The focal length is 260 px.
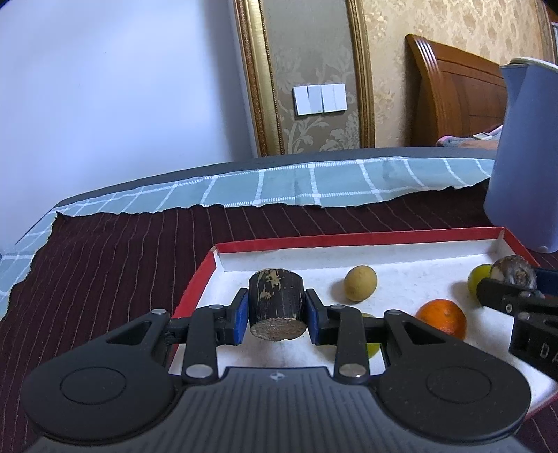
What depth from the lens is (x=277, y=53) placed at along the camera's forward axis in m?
0.619

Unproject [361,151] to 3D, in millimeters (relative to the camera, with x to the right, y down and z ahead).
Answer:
(178, -167, 507)

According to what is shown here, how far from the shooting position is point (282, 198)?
15.33 inches

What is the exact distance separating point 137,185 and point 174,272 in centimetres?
38.7

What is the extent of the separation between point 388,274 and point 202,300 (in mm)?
168

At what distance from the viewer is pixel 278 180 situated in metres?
0.440

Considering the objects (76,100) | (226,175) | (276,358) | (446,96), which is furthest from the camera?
(446,96)

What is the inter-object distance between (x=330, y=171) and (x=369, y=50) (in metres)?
0.569

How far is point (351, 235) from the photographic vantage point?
232 mm

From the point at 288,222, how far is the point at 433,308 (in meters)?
0.204

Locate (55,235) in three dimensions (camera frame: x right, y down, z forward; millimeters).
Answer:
(-448, 7, 388)

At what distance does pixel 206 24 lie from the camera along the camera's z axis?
586 millimetres

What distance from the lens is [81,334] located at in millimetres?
200

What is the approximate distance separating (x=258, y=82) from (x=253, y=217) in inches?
19.36

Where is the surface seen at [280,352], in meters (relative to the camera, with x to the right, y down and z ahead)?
(0.003, 0.089, 0.178)

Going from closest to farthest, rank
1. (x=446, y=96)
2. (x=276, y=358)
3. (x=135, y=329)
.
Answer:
(x=135, y=329)
(x=276, y=358)
(x=446, y=96)

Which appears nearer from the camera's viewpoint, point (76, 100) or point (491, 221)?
point (491, 221)

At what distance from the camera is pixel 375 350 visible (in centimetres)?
14.8

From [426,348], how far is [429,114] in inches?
39.78

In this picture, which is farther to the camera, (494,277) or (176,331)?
(494,277)

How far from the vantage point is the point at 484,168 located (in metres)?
0.391

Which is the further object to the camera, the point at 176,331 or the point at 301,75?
the point at 301,75

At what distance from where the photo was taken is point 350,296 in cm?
20.0
